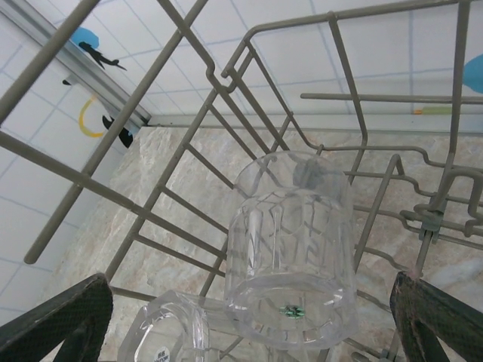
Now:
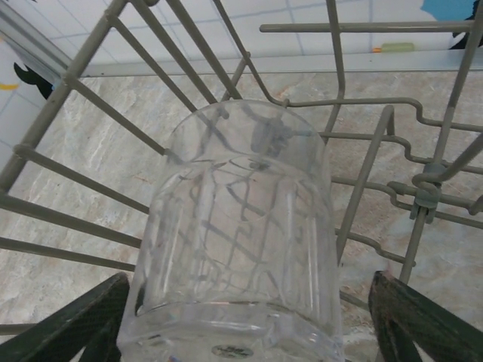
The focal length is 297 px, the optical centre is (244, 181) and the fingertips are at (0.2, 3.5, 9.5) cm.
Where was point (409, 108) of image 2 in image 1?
[417, 154]
